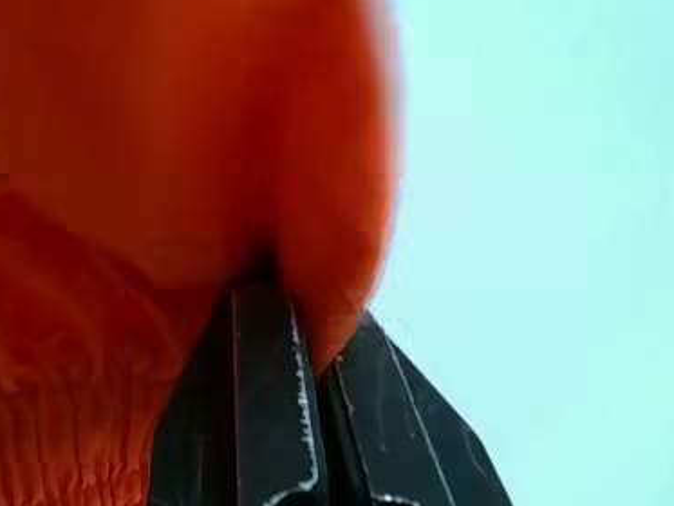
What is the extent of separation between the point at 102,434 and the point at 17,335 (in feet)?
0.07

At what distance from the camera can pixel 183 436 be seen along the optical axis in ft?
0.21

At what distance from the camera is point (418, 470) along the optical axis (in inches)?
2.55

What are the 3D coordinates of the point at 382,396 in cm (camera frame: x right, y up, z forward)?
(0.4, -1.4, 7.1)

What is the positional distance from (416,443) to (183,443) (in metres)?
0.02

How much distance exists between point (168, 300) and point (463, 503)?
0.158 feet

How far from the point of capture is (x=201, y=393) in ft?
0.22

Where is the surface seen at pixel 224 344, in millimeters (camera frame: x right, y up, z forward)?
(-11, -9, 71)

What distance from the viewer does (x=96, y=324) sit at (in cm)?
10.1

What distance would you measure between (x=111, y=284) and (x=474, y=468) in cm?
5.6

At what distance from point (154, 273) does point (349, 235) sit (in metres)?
0.03

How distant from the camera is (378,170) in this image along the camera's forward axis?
73mm

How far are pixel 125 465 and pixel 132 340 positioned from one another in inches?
0.77

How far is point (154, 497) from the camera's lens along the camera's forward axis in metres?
0.06

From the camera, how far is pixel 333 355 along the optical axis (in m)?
0.07

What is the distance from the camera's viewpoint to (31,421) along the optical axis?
10.1 centimetres

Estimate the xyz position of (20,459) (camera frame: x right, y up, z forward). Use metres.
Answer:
(-0.047, -0.031, 0.100)

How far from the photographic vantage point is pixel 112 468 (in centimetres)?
10.4
